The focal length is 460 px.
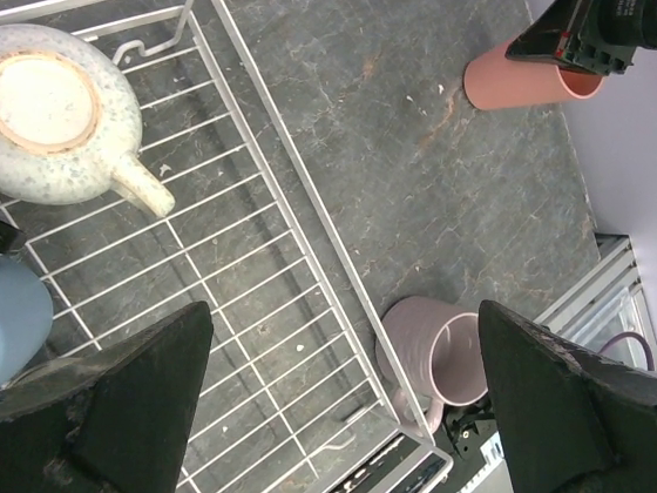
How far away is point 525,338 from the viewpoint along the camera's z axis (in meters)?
0.11

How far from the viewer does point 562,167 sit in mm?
613

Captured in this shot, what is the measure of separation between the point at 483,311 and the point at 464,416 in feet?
1.44

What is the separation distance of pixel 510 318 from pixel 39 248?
1.147ft

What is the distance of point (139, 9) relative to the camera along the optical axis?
1.227ft

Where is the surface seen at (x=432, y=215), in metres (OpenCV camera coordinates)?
(0.117, -0.035, 0.513)

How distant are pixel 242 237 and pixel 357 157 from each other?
145mm

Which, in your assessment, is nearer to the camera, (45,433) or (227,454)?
(45,433)

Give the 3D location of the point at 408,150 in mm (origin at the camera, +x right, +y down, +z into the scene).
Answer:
(88, -104, 497)

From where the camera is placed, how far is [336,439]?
1.522 feet

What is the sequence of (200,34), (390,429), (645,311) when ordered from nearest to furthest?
(200,34) < (390,429) < (645,311)

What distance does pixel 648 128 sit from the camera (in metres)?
0.58

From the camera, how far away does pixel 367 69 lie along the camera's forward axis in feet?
1.55

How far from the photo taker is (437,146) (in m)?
0.52

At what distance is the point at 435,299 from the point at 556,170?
28.4cm

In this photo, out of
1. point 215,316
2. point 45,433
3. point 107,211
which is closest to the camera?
point 45,433

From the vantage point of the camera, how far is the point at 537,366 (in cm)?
9.9

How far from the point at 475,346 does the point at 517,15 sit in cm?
42.0

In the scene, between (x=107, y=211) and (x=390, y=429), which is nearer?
(x=107, y=211)

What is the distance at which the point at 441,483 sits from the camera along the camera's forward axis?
1.709 feet

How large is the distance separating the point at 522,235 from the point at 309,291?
0.31 metres

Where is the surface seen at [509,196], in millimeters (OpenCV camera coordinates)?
(229, -63, 568)
